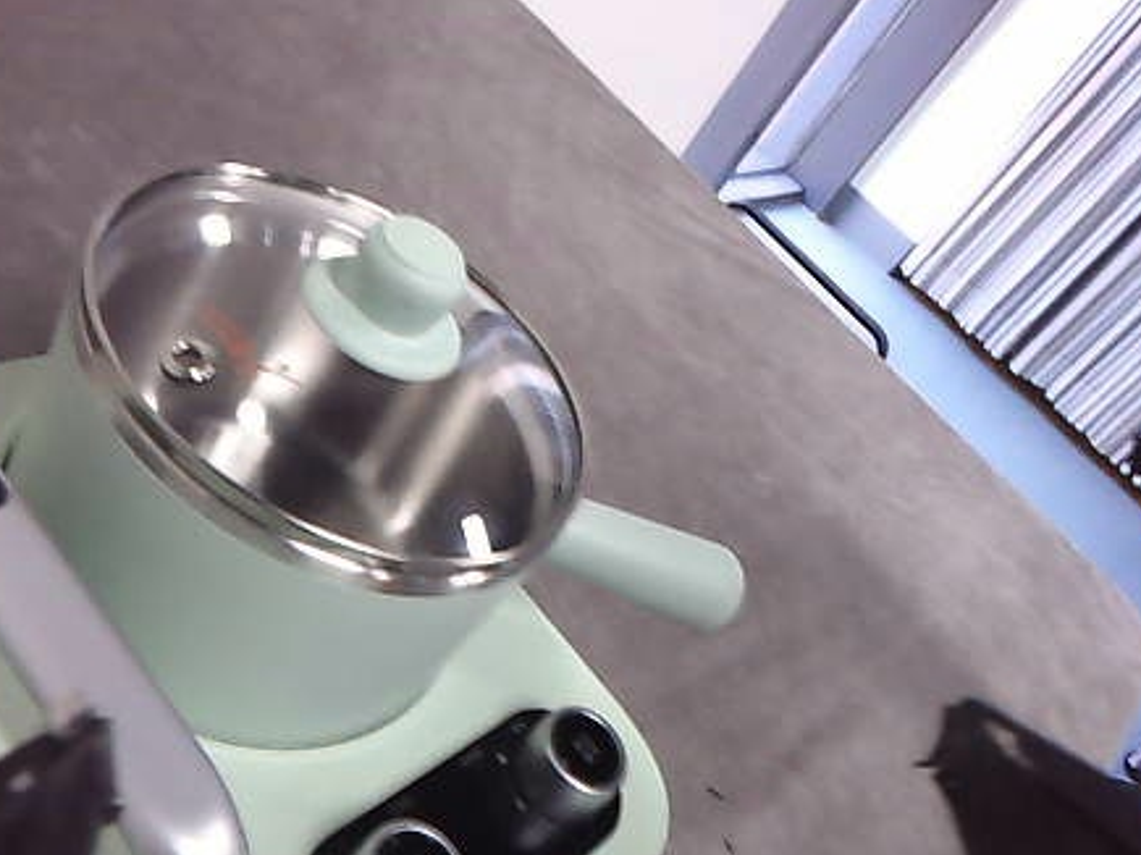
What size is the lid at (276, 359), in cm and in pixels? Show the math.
Physical size ≈ 14.9 cm
Edges: (83, 287), (579, 473)
Size in the image = sqrt((579 - 83)^2 + (473 - 287)^2) = 530 px
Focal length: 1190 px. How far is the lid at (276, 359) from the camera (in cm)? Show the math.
Depth = focal length * physical size / size in the image = 1190 * 14.9 / 530 = 33.5 cm
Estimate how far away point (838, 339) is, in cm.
92.3
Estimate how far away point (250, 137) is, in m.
0.680
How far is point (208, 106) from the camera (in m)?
0.680
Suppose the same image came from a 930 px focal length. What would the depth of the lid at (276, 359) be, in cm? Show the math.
Depth = focal length * physical size / size in the image = 930 * 14.9 / 530 = 26.1 cm
